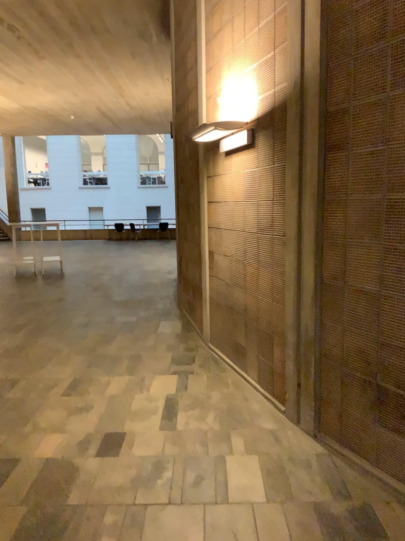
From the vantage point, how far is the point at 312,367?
291cm

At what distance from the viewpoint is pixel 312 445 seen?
113 inches

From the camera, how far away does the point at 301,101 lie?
9.06 ft

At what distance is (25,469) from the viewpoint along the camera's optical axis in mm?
2660

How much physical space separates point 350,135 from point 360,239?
0.58 metres

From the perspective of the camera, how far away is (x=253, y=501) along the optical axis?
2.36 metres

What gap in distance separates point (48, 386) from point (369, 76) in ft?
11.0

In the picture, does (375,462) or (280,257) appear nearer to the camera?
(375,462)

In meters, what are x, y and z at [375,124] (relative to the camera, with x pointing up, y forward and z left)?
(0.75, 2.33, -0.89)

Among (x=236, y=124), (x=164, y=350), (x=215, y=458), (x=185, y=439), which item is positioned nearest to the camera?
(x=215, y=458)

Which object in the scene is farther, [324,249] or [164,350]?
[164,350]

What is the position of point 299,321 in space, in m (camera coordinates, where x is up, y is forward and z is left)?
(-0.35, 2.98, -0.64)

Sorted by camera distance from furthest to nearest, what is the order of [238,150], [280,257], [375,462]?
[238,150], [280,257], [375,462]

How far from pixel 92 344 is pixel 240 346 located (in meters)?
1.80

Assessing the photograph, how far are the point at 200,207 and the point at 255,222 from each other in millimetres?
1452

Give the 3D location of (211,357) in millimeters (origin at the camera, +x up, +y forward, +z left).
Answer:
(-900, 4586, -78)

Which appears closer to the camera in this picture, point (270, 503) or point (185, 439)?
point (270, 503)

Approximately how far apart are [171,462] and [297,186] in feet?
6.19

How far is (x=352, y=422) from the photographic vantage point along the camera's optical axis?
264 cm

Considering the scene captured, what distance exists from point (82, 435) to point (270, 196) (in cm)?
212

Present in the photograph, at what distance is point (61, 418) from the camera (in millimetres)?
3287

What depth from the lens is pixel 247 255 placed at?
378 cm

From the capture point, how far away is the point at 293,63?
2.89 meters
